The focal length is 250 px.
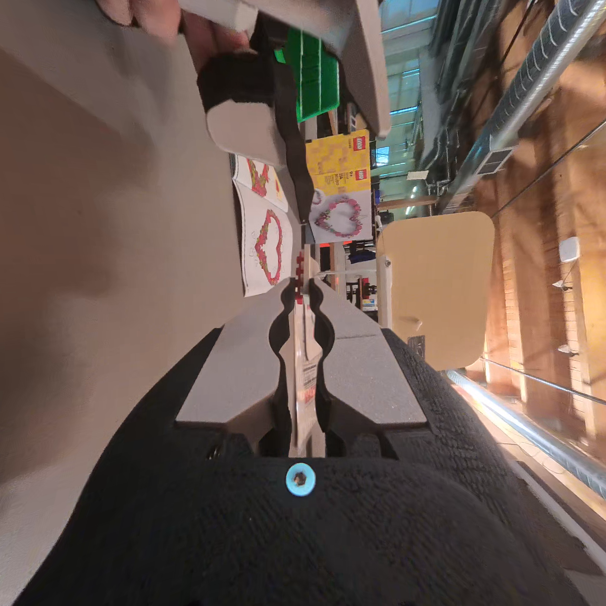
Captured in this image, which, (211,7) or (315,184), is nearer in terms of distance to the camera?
(211,7)

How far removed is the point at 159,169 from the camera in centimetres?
17.3

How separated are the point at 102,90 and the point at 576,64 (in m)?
4.871

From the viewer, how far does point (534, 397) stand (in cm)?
376.2

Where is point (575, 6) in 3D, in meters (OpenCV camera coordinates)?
(2.197, -2.391, 2.048)

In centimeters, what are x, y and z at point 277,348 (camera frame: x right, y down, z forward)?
(-1.1, 1.9, 10.7)

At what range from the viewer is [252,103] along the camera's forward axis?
151 mm

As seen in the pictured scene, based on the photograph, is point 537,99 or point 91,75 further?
point 537,99

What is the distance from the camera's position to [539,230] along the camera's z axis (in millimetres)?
3846

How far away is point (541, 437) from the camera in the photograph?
111.50 inches

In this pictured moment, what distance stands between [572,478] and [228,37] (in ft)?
14.217

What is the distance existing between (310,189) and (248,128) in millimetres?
50

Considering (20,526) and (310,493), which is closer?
(310,493)

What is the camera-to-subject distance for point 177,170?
188 mm

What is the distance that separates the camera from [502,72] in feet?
13.848

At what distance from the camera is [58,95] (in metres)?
0.117

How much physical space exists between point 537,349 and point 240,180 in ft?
16.591

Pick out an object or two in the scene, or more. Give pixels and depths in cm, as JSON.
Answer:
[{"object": "open instruction booklet", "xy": [262, 229], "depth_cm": 31.7}, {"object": "yellow lego box", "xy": [341, 183], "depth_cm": 49.4}]
